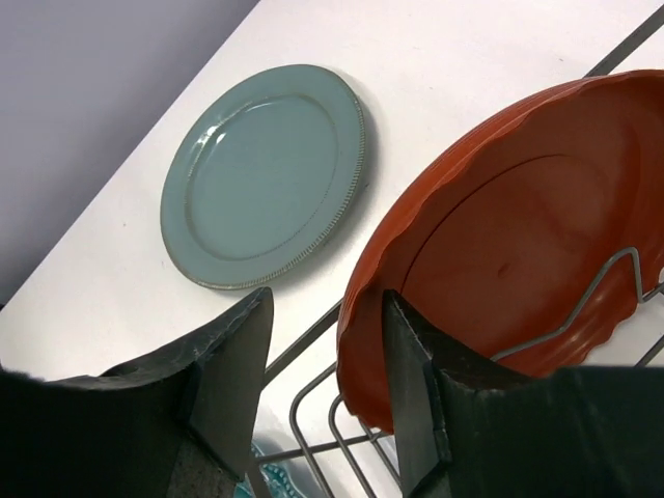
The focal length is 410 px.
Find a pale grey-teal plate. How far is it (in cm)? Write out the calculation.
Position in the image: (266, 170)
Edge pixels: (175, 265), (350, 90)
Span in pixels = √((350 - 175)² + (265 - 90)²) = 247 px
Physical span ≈ 21.8 cm
Distance from the camera = focal length · physical span / span in pixels = 410 · 21.8 / 247 = 36.2 cm
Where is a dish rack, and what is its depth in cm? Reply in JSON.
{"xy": [342, 443], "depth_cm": 25.8}
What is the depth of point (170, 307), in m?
0.378
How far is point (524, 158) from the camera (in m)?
0.136
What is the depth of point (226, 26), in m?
0.523
